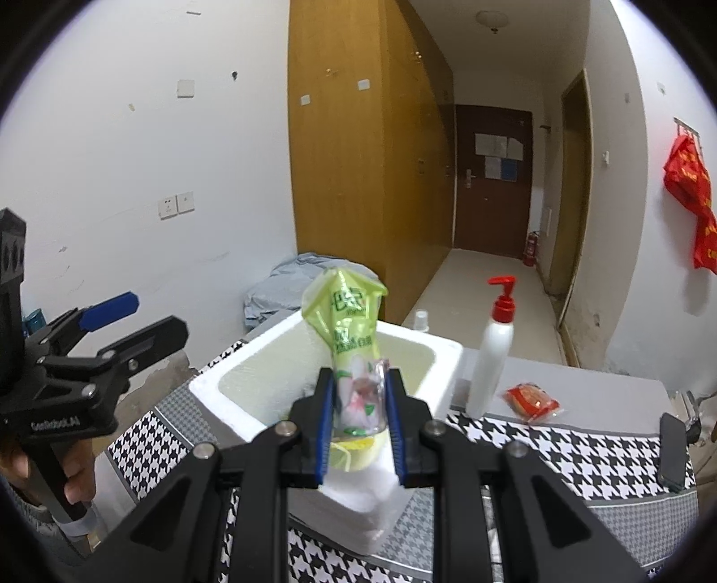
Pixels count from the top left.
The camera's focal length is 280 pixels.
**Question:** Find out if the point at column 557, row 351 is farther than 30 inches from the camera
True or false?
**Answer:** True.

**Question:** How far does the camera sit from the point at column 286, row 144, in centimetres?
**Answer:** The point at column 286, row 144 sits about 135.5 centimetres away.

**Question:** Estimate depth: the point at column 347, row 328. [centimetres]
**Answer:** Its depth is about 10.8 centimetres.

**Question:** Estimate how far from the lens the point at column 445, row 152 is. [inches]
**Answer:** Looks like 98.5 inches.

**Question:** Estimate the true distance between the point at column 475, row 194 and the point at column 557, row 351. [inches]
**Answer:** About 96.5 inches.

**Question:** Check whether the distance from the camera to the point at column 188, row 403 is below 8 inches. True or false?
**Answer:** False.

